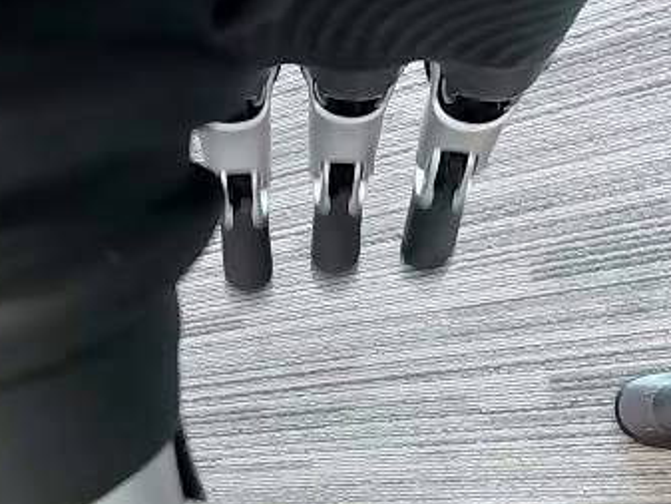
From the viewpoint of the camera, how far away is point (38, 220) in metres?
0.049

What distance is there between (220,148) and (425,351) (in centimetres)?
51.2

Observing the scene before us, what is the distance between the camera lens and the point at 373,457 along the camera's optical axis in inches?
24.18

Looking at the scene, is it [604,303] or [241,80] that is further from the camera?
[604,303]

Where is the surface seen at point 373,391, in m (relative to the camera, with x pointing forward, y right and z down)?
(0.621, 0.039, 0.145)

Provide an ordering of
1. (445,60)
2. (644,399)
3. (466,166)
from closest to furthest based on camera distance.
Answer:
(445,60) → (466,166) → (644,399)

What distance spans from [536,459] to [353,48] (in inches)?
22.06

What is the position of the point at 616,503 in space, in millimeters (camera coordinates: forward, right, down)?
(535, 247, 222)

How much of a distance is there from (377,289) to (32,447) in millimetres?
577

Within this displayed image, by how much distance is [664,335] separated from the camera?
0.537m

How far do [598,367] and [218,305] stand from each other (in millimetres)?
405

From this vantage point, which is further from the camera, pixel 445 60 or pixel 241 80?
pixel 445 60

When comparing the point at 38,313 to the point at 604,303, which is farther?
the point at 604,303

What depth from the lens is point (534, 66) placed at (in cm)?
9.9

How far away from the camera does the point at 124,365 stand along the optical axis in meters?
0.060

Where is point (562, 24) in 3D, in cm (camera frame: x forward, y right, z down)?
(8.7, 3.2, -3.2)

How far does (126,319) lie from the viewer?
2.32 inches

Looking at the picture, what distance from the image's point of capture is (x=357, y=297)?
0.637 meters

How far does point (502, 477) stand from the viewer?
1.869 feet

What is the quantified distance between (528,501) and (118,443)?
1.890 ft

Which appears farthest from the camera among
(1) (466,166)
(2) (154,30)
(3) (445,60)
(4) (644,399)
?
(4) (644,399)

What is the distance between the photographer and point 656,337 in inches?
21.19

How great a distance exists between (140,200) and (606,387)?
0.570 m
